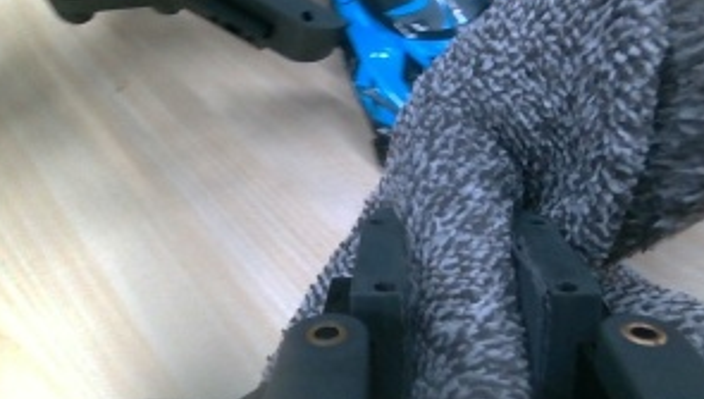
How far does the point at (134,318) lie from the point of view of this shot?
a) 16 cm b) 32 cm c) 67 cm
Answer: a
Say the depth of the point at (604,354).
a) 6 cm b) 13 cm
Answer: a
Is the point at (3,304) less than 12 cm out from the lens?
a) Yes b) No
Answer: b
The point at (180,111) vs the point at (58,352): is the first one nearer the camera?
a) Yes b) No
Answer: b
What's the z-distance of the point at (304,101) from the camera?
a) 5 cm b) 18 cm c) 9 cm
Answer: b
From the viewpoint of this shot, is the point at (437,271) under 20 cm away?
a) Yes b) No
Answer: a
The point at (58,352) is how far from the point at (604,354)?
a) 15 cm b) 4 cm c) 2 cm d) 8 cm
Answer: a
